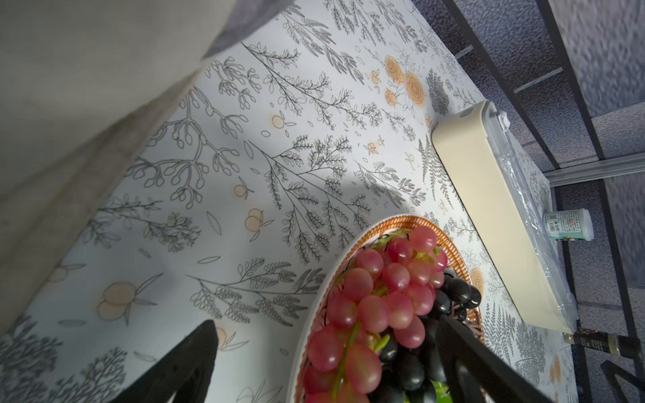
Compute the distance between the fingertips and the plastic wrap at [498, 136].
Approx. 270 mm.
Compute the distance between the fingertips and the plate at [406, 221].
Approx. 104 mm.
